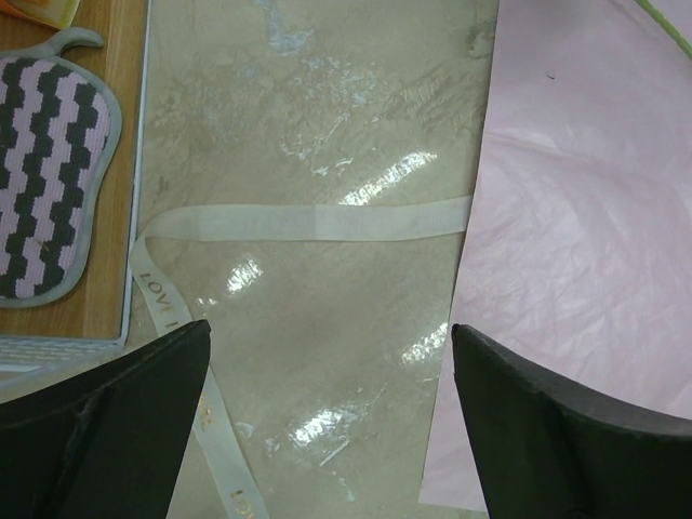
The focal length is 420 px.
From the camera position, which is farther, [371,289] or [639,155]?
[639,155]

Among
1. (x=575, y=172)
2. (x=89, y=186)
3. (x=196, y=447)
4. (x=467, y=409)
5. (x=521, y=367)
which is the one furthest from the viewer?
(x=575, y=172)

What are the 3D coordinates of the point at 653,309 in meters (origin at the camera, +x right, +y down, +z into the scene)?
(0.230, 0.036, 0.319)

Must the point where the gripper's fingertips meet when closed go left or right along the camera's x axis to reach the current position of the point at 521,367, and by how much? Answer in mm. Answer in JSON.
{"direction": "right", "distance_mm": 49}

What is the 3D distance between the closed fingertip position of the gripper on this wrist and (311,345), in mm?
150

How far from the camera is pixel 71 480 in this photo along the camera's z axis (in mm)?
74

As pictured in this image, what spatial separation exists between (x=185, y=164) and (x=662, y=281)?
36.4cm

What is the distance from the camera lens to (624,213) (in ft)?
1.041

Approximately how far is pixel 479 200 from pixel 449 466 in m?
0.192

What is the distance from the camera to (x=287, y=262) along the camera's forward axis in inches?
11.55

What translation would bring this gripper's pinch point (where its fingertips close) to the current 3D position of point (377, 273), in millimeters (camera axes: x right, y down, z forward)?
(26, -17, 151)

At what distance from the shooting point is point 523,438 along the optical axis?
0.288 feet

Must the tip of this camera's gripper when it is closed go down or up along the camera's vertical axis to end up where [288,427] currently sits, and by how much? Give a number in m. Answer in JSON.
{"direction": "down", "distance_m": 0.089}

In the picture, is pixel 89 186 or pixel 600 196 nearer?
pixel 89 186

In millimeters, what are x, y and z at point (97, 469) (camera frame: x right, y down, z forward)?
(-50, 41, 82)

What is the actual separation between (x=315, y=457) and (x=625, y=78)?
1.197 feet

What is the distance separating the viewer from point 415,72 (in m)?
0.307

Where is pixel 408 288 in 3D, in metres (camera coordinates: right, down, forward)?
(0.039, 0.018, 0.302)

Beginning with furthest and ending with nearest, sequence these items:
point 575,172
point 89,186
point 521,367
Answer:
point 575,172, point 89,186, point 521,367

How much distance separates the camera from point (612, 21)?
321 mm

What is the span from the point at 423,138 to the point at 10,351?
0.285m

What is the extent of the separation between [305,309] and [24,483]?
23.1 centimetres

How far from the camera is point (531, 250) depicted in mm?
309

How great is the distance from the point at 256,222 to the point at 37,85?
150 mm

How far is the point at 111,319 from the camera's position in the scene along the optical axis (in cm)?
26.8

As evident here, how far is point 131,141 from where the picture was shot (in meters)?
0.273

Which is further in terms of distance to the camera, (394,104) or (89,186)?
(394,104)
